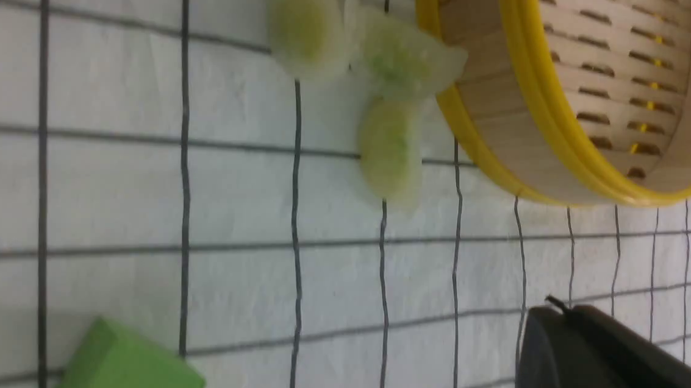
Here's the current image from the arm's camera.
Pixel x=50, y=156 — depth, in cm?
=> Depth: 19.2 cm.
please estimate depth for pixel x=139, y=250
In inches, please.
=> It's about 8.2 in away.
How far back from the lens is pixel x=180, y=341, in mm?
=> Roughly 215 mm.
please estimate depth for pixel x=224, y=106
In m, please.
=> Maybe 0.226 m.
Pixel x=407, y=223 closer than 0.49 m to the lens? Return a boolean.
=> True
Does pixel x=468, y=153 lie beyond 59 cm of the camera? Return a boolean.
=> False
